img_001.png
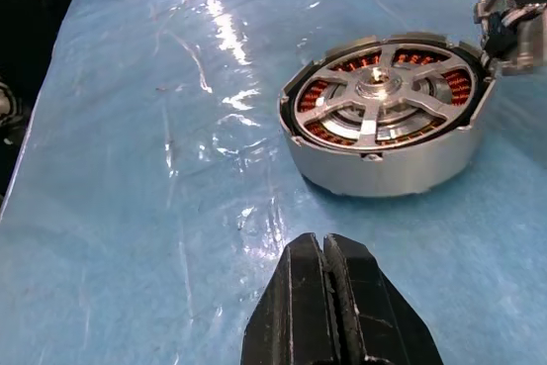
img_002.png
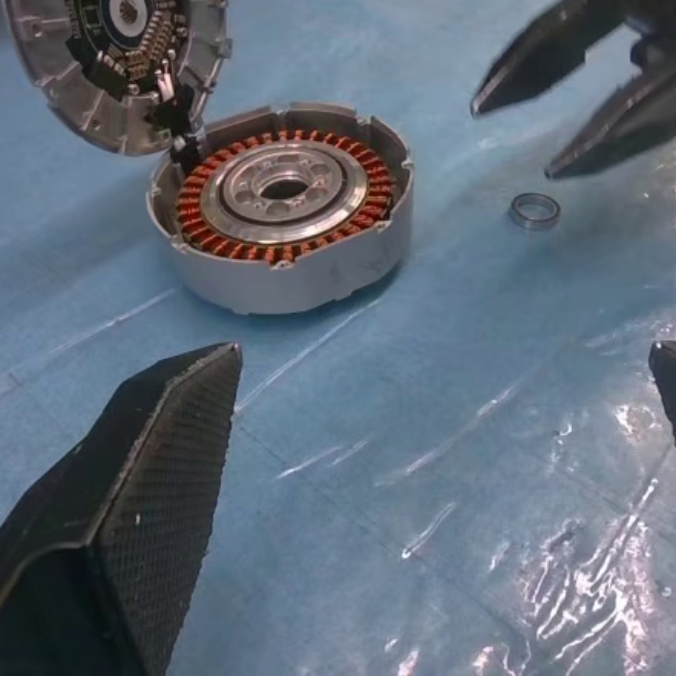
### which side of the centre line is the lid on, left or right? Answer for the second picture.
Left

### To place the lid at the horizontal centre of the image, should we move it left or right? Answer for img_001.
Left

